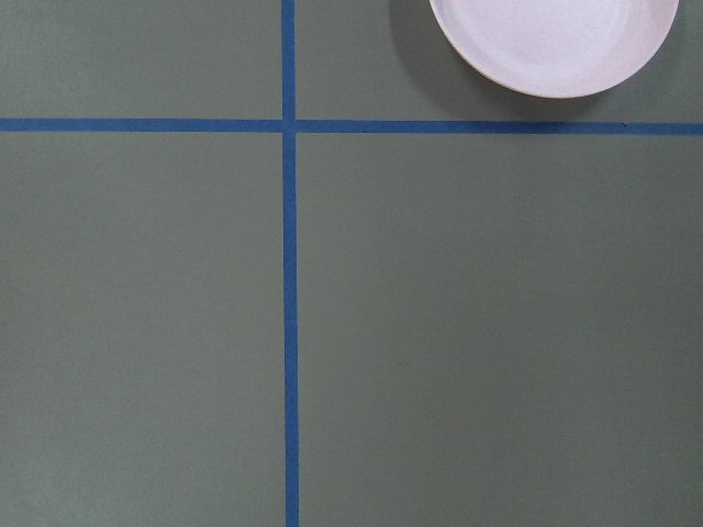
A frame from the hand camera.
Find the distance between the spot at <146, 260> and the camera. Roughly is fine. Roughly 39 centimeters
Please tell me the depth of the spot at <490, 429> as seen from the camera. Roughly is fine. Roughly 40 centimeters
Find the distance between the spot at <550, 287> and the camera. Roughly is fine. Roughly 40 centimeters
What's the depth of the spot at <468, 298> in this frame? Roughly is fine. Roughly 40 centimeters
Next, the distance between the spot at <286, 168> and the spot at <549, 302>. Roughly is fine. Roughly 23 centimeters
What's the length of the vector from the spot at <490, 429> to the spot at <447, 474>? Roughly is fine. Roughly 5 centimeters
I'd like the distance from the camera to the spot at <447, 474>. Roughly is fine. Roughly 40 centimeters
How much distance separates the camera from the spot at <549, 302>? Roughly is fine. Roughly 40 centimeters
